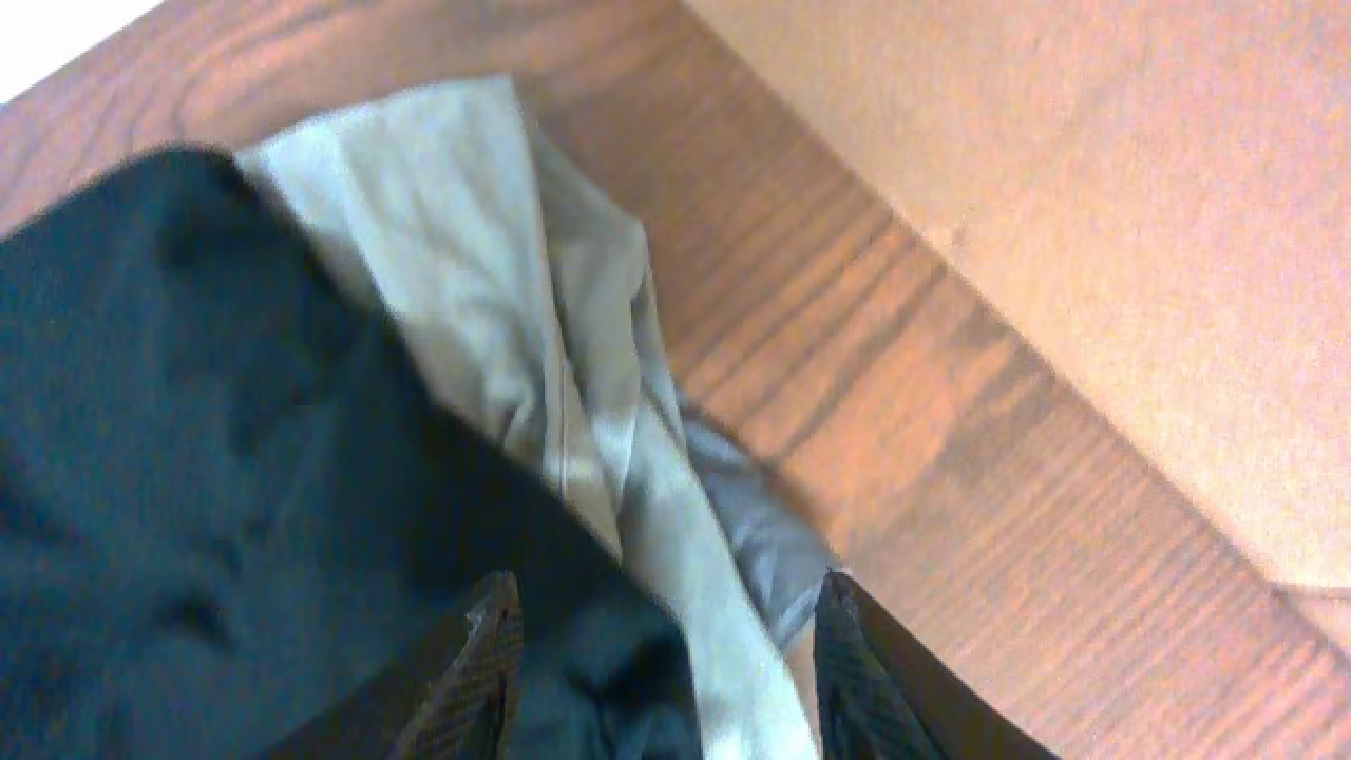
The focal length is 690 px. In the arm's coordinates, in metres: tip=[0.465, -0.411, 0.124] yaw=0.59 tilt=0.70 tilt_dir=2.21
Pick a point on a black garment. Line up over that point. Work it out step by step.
Black garment: pixel (260, 514)
Where the gripper would land: (682, 600)
Offset right in the image ≈ -0.115 m
Offset up in the image ≈ 0.021 m
Image right, in the arm's axes = (cos(yaw), sin(yaw)) = (cos(0.59), sin(0.59)) = (0.831, 0.556)
Image up, in the arm's axes = (-sin(yaw), cos(yaw)) = (-0.556, 0.831)
Move = offset right × image right + offset up × image up = -0.115 × (0.831, 0.556) + 0.021 × (-0.556, 0.831) = (-0.107, -0.046) m
New position = tip + move = (0.465, -0.411) + (-0.107, -0.046) = (0.358, -0.457) m
Length of the move = √((-0.107)² + (-0.046)²) = 0.116 m
Lined up already (within 0.02 m)? 0.116 ≥ 0.02, so no
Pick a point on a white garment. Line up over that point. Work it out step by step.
White garment: pixel (471, 239)
Where the gripper would land: (682, 600)
Offset right in the image ≈ -0.067 m
Offset up in the image ≈ 0.107 m
Image right, in the arm's axes = (cos(yaw), sin(yaw)) = (cos(0.59), sin(0.59)) = (0.831, 0.556)
Image up, in the arm's axes = (-sin(yaw), cos(yaw)) = (-0.556, 0.831)
Move = offset right × image right + offset up × image up = -0.067 × (0.831, 0.556) + 0.107 × (-0.556, 0.831) = (-0.115, 0.052) m
New position = tip + move = (0.465, -0.411) + (-0.115, 0.052) = (0.350, -0.359) m
Length of the move = √((-0.115)² + 0.052²) = 0.126 m
Lined up already (within 0.02 m)? 0.126 ≥ 0.02, so no
